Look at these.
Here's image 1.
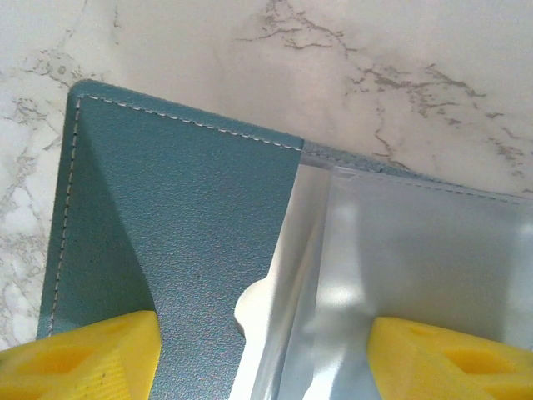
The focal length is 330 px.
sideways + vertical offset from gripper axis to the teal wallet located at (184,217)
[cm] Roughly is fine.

2 cm to the left / 3 cm up

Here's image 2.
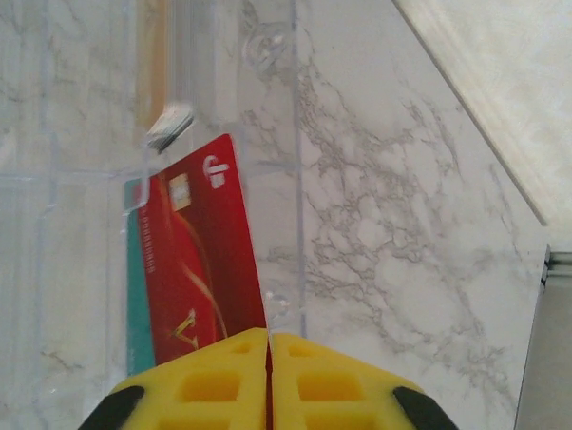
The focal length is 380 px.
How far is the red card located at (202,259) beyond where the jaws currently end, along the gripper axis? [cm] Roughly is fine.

approx. 2 cm

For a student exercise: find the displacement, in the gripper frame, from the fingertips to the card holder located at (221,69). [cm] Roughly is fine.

3 cm to the left / 5 cm up / 17 cm forward

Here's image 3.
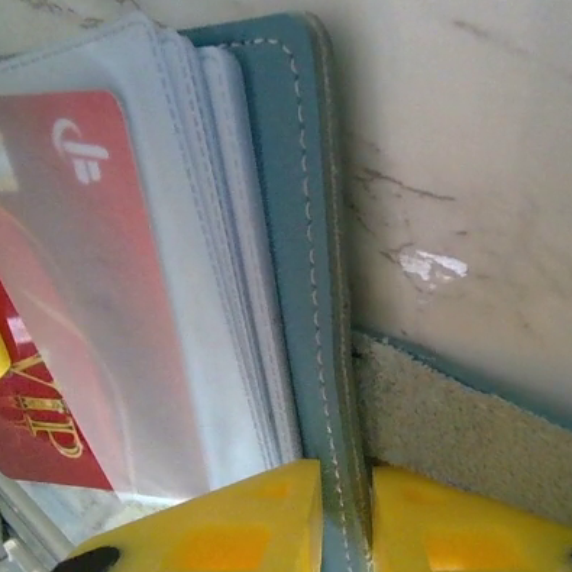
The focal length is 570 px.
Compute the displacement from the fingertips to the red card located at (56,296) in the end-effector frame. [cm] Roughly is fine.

6 cm to the left / 2 cm up / 2 cm forward

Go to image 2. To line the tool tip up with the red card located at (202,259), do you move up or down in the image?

up

